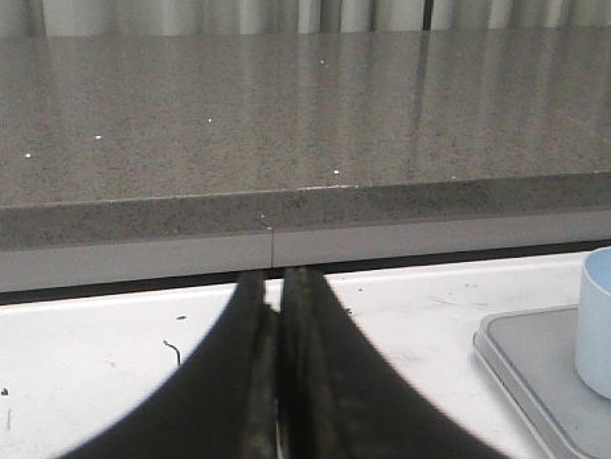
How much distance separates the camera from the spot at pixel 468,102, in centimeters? About 82.5 cm from the camera.
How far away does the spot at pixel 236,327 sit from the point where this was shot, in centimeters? It's roughly 10.1 cm from the lens.
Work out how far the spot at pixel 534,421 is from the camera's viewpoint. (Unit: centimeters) I'd say 44.7 cm.
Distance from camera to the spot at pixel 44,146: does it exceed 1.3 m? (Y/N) N
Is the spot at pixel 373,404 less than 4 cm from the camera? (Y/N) N
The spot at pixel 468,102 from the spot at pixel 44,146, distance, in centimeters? Around 51.1 cm.
